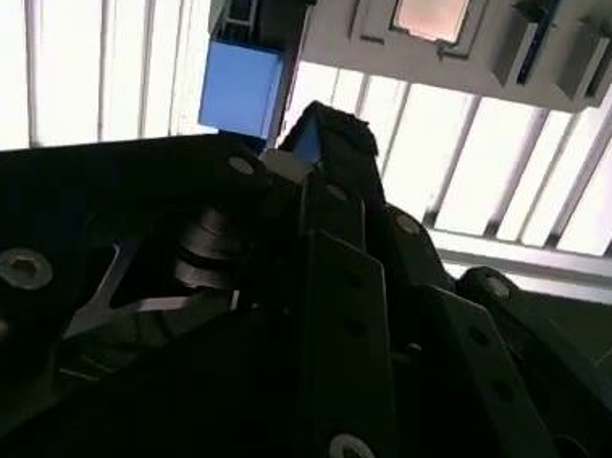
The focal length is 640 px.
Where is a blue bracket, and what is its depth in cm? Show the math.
Position in the image: (244, 86)
Edges: (204, 83), (277, 95)
Size in pixels = sqrt((277 - 204)^2 + (95 - 83)^2) = 74 px
True size: about 2.1 cm
Distance from the camera = focal length * true size / size in pixels = 640 * 2.1 / 74 = 18.2 cm
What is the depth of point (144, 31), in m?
0.339
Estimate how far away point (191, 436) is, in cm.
6.7
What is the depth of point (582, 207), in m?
0.387
